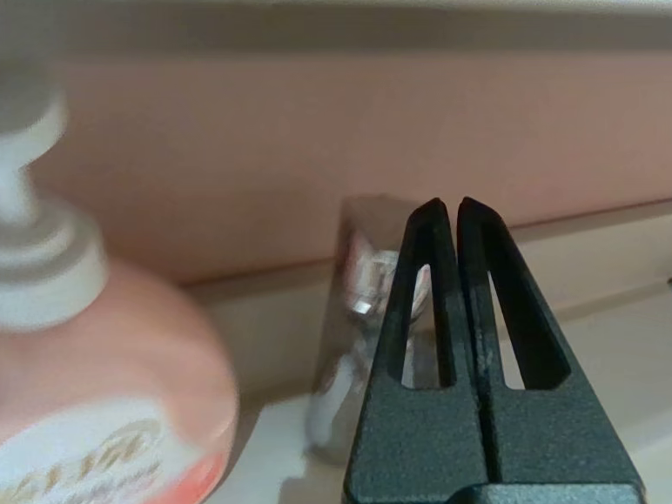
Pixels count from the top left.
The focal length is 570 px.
[request] Need depth of the pink soap bottle at (62, 409) from the camera.
(a) 195 millimeters
(b) 25 millimeters
(c) 49 millimeters
(d) 98 millimeters
[reply] a
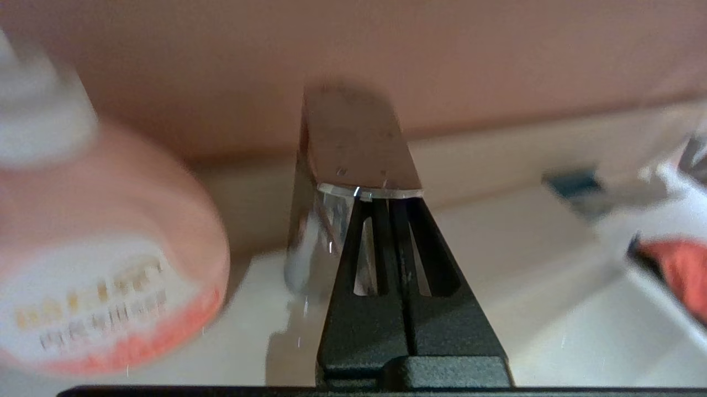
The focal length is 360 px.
[request] Need depth of the pink bottle at (83, 248) from the camera.
(a) 283 millimeters
(b) 145 millimeters
[reply] b
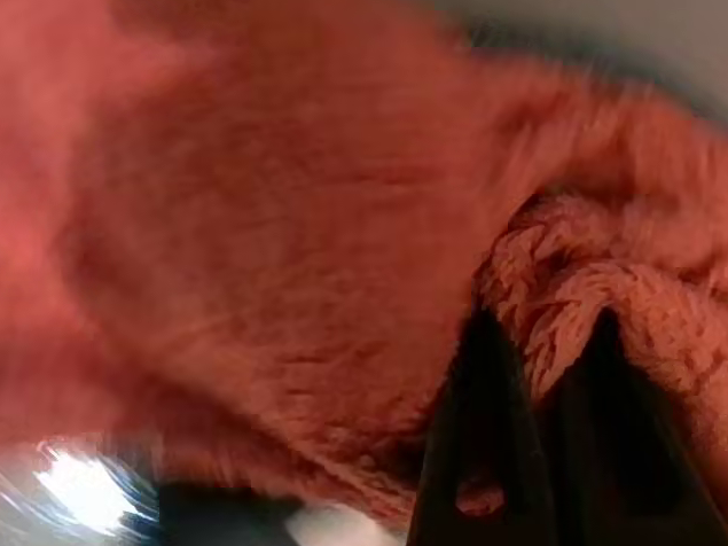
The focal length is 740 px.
[request] Need depth of the spot at (660, 170) from the camera.
(a) 102 millimeters
(b) 184 millimeters
(c) 332 millimeters
[reply] a
